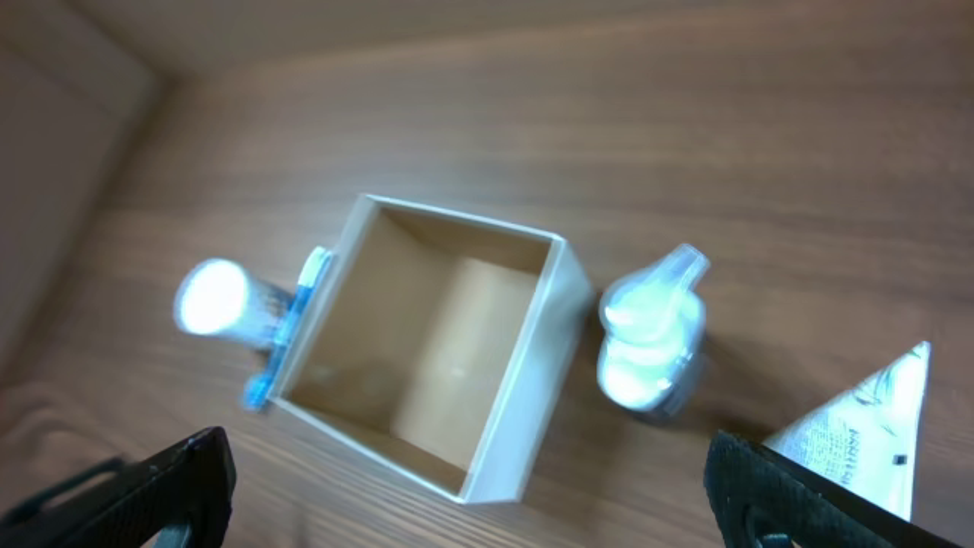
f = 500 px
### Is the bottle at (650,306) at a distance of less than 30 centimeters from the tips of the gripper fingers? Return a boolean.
true

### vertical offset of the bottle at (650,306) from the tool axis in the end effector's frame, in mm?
41 millimeters down

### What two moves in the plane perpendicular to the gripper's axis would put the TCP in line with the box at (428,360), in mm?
53 millimeters left, 194 millimeters down

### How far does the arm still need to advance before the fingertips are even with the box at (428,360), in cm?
31.3 centimeters

